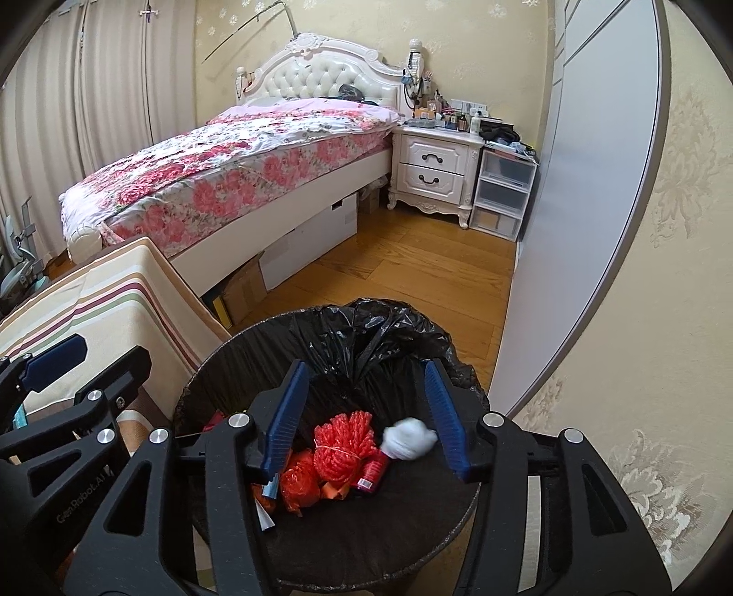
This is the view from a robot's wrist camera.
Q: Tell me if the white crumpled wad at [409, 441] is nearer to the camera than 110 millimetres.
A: no
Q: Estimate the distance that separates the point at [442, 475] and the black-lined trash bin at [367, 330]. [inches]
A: 6.2 inches
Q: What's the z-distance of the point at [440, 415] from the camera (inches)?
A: 3.6 inches
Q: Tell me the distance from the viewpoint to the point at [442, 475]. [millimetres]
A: 197 millimetres
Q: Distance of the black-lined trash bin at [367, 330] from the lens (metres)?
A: 0.286 metres
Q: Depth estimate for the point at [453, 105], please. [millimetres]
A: 1531 millimetres
